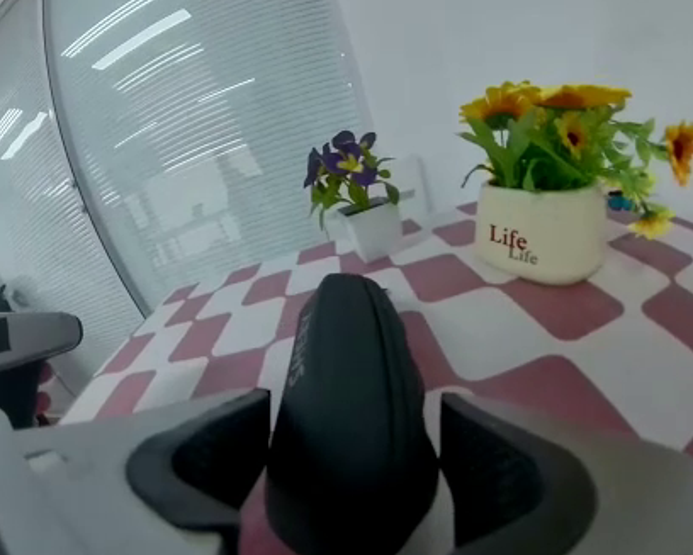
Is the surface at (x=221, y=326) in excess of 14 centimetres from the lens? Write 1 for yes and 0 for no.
1

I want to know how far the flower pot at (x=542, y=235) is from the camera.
16.7 centimetres

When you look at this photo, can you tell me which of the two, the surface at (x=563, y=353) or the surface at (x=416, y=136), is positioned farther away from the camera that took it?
The surface at (x=416, y=136)

